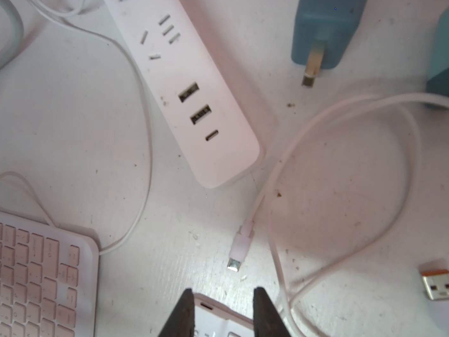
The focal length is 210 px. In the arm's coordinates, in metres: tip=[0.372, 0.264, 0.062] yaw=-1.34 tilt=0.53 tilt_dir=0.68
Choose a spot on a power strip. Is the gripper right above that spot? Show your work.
Power strip: pixel (214, 133)
Going straight down, the gripper lands at: (245, 259)
Offset right in the picture ≈ -0.015 m
Offset up in the picture ≈ 0.073 m
Picture right, in the arm's axes = (cos(yaw), sin(yaw)) = (cos(-1.34), sin(-1.34)) = (0.229, -0.973)
Picture up, in the arm's axes = (-sin(yaw), cos(yaw)) = (0.973, 0.229)
Move = offset right × picture right + offset up × picture up = -0.015 × (0.229, -0.973) + 0.073 × (0.973, 0.229) = (0.068, 0.031) m
Target = tip + move = (0.372, 0.264) + (0.068, 0.031) = (0.440, 0.295) m
Distance to move = √(0.068² + 0.031²) = 0.075 m
Lined up (within 0.02 m)? 0.075 ≥ 0.02, so no
